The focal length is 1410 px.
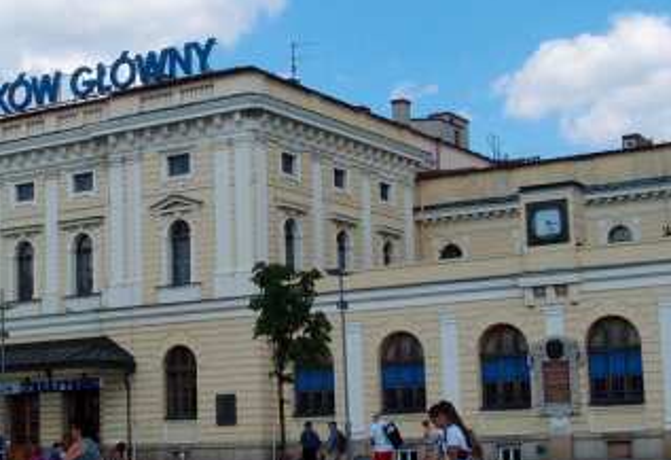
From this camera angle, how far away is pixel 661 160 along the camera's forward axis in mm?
58694

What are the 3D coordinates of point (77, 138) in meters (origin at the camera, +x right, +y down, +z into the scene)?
(-10.64, -3.75, 57.72)

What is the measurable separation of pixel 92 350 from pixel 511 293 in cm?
1675

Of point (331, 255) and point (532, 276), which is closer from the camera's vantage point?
point (532, 276)

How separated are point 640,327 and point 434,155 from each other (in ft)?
72.5

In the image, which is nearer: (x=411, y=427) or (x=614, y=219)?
(x=411, y=427)

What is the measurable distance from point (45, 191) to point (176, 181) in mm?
7178

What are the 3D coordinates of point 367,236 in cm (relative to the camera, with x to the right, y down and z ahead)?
(134, 26, 6031)

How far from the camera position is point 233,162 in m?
53.5

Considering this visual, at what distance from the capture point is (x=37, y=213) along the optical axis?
5934cm

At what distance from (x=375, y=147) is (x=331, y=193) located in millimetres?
4188

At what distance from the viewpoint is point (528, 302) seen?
48.2 metres

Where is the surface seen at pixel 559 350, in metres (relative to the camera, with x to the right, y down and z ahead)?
(7.40, 3.97, 47.41)

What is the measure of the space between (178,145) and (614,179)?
18357 mm

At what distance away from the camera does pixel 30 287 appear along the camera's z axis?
59667 mm

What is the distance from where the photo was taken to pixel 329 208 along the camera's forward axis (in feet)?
189

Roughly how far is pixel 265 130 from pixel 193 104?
2989 millimetres

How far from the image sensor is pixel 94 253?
5755 cm

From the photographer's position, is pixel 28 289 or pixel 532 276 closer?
pixel 532 276

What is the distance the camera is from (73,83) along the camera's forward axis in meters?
60.0

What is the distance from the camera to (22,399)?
57975mm
